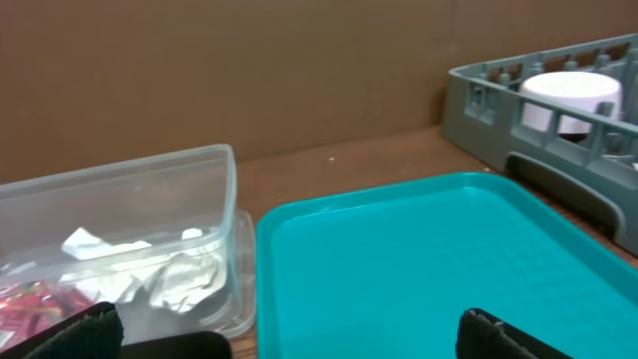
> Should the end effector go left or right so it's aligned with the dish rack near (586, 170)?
Should be right.
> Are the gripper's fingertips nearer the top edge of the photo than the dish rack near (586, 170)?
No.
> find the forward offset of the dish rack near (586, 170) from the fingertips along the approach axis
Still 25.2 centimeters.
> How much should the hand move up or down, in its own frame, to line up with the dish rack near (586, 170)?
Move the gripper 5.6 centimeters down.
